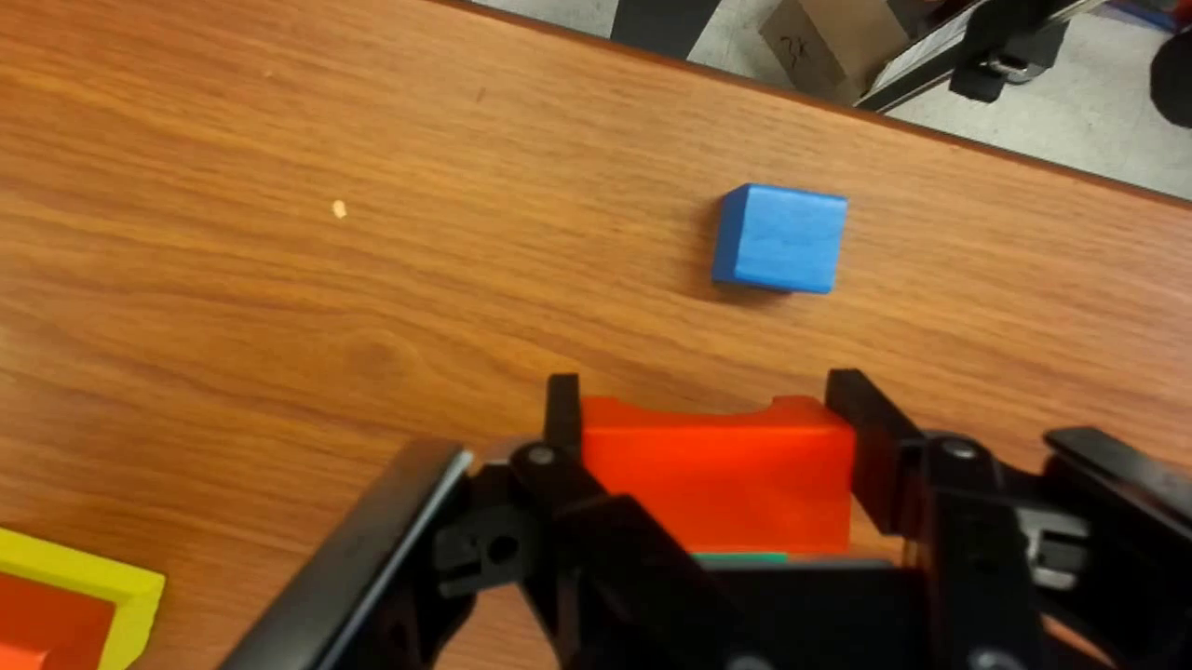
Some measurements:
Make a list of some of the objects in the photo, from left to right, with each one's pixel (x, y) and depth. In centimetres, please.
1. blue cube: [773, 237]; 21.0 cm
2. orange block: [776, 478]; 14.9 cm

